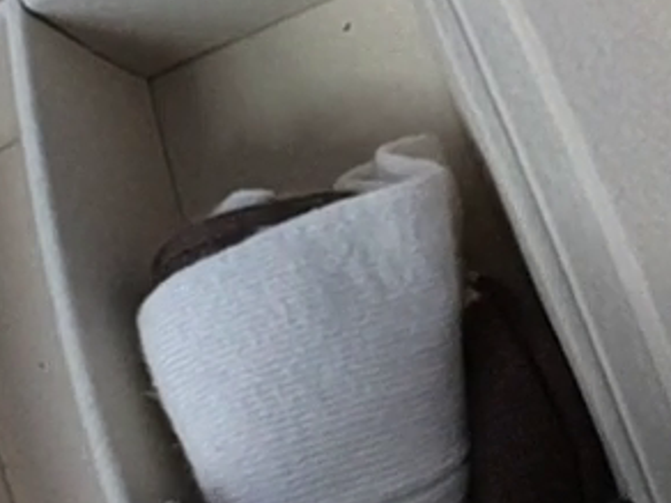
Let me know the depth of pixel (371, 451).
Roughly 0.097 m.
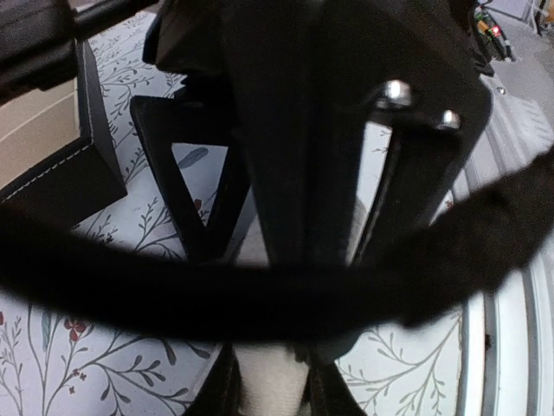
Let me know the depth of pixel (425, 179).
Roughly 0.063 m.
